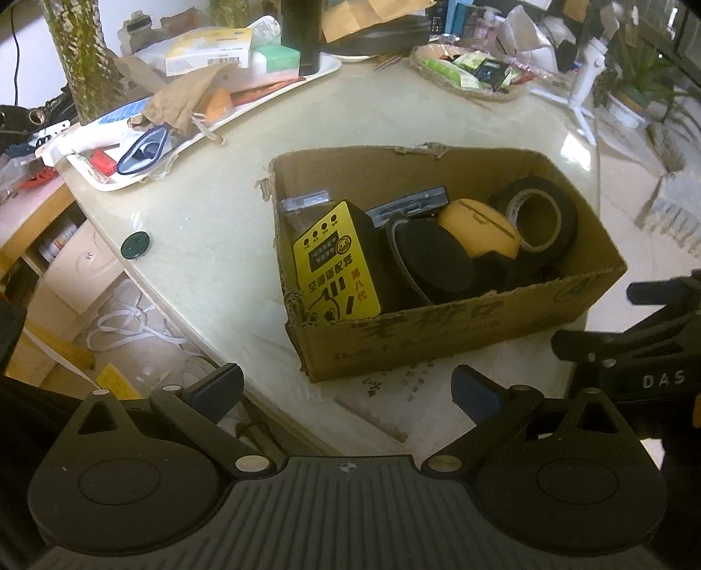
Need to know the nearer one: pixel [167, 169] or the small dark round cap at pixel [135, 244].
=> The small dark round cap at pixel [135, 244].
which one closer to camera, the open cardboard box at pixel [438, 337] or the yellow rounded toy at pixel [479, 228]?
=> The open cardboard box.
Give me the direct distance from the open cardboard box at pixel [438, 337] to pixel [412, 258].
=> About 1.9 in.
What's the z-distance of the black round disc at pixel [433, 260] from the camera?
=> About 7.6 in.
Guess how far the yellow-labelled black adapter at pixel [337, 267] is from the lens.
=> About 7.4 in.
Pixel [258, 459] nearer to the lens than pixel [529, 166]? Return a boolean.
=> True
